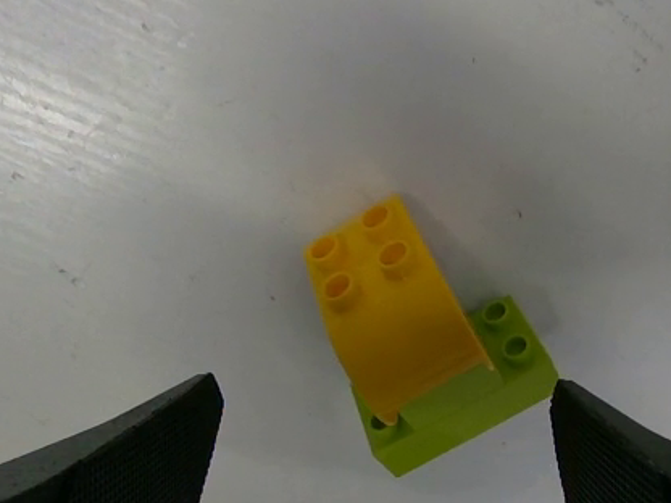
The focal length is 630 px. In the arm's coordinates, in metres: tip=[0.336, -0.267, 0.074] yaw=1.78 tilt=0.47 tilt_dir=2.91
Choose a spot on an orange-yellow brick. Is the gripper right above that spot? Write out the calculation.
Orange-yellow brick: pixel (400, 332)
Spot straight below the gripper: (378, 375)
Gap right in the picture ≈ 0.006 m
Gap up in the picture ≈ 0.010 m
Picture right, in the arm's axes = (cos(yaw), sin(yaw)) = (cos(1.78), sin(1.78)) = (-0.208, 0.978)
Picture up, in the arm's axes = (-sin(yaw), cos(yaw)) = (-0.978, -0.208)
Move = gap right * picture right + gap up * picture up = 0.006 * (-0.208, 0.978) + 0.010 * (-0.978, -0.208) = (-0.011, 0.004) m
Target = tip + move = (0.336, -0.267) + (-0.011, 0.004) = (0.325, -0.263) m
Length of the move = sqrt((-0.011)^2 + 0.004^2) = 0.012 m
Lined up (within 0.02 m)? 0.012 < 0.02, so yes
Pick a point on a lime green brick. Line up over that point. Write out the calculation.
Lime green brick: pixel (439, 421)
Spot straight below the gripper: (378, 375)
Gap right in the picture ≈ 0.023 m
Gap up in the picture ≈ -0.033 m
Picture right, in the arm's axes = (cos(yaw), sin(yaw)) = (cos(1.78), sin(1.78)) = (-0.208, 0.978)
Picture up, in the arm's axes = (-sin(yaw), cos(yaw)) = (-0.978, -0.208)
Move = gap right * picture right + gap up * picture up = 0.023 * (-0.208, 0.978) + (-0.033) * (-0.978, -0.208) = (0.027, 0.029) m
Target = tip + move = (0.336, -0.267) + (0.027, 0.029) = (0.363, -0.238) m
Length of the move = sqrt(0.027^2 + 0.029^2) = 0.040 m
Lined up already (within 0.02 m)? 0.040 >= 0.02, so no
